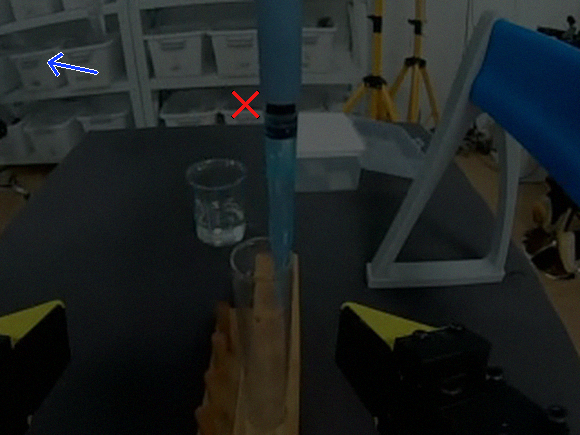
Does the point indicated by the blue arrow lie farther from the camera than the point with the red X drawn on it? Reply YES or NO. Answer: NO.
